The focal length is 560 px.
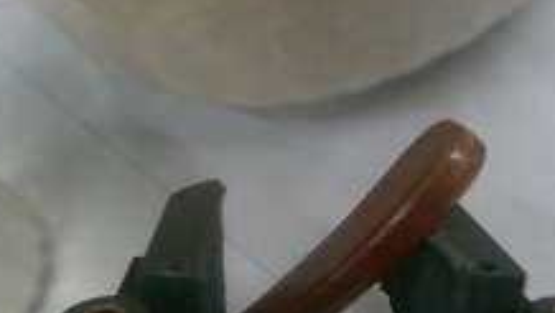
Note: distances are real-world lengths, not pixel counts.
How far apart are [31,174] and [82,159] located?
2.0cm

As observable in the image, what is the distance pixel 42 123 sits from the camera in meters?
0.19

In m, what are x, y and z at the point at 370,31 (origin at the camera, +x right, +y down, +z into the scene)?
(0.019, -0.025, 0.114)

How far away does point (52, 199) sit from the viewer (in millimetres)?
173

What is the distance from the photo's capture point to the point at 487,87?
0.480 ft

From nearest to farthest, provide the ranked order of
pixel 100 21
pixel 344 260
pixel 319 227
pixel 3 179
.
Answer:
pixel 344 260 → pixel 100 21 → pixel 319 227 → pixel 3 179

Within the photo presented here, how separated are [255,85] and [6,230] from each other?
2.99 inches

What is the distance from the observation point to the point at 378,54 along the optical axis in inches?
4.82

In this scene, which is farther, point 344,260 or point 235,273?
point 235,273

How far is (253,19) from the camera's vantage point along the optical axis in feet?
0.35

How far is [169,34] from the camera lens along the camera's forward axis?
0.374ft

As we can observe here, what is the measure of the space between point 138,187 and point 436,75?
0.09 meters

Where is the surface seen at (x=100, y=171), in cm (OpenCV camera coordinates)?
(-5.6, 0.5, 17.2)

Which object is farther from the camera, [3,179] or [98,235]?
[3,179]

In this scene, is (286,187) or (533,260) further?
(286,187)

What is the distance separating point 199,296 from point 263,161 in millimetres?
86

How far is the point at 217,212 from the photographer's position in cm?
9.3

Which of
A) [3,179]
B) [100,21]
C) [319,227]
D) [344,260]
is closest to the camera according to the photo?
[344,260]

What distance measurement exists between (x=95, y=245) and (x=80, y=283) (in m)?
0.01

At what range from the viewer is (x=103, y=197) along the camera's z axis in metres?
0.17

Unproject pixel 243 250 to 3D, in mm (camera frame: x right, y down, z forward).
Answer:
(-9, 25, 144)

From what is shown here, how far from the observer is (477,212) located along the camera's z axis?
0.431ft

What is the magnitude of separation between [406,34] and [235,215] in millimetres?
65
